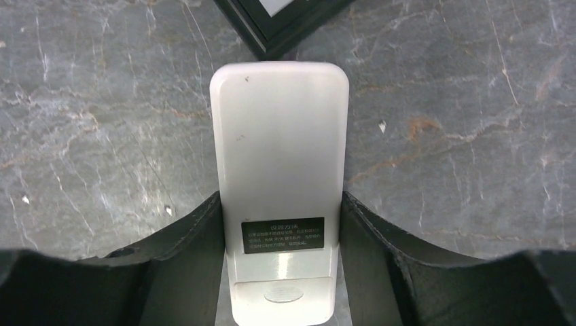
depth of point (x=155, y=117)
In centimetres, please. 14.8
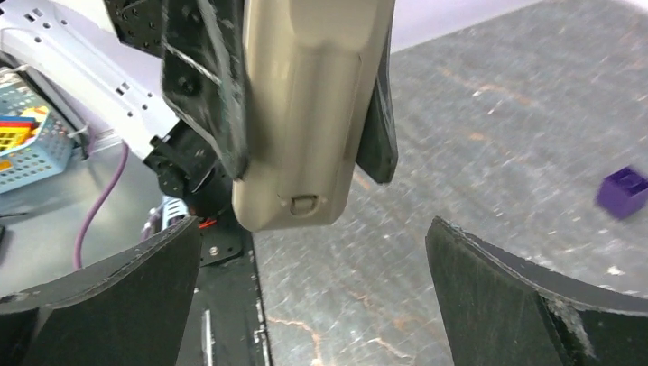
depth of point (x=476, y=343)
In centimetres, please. 10.4
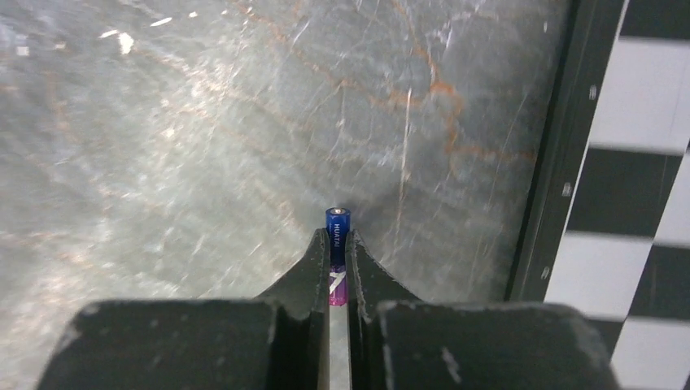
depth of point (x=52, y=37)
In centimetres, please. 14.0
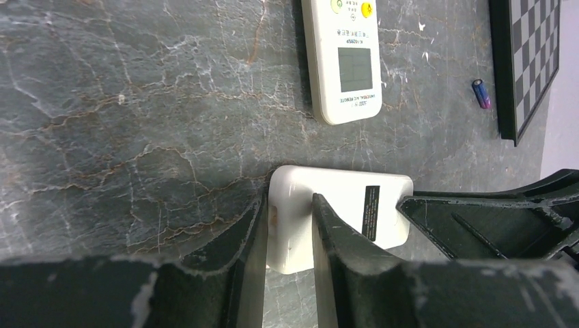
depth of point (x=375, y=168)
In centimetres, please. 21.8
